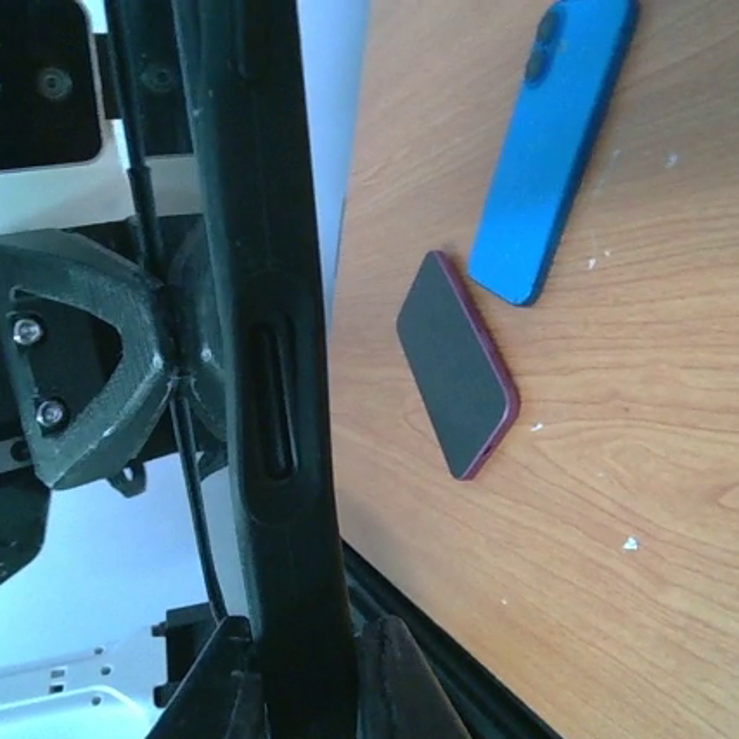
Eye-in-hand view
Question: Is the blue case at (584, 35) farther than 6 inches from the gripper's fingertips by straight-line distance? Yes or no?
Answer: yes

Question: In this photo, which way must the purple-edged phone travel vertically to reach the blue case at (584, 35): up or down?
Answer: up

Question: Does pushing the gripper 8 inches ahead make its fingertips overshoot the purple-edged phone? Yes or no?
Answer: no

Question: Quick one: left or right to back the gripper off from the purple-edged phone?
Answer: left

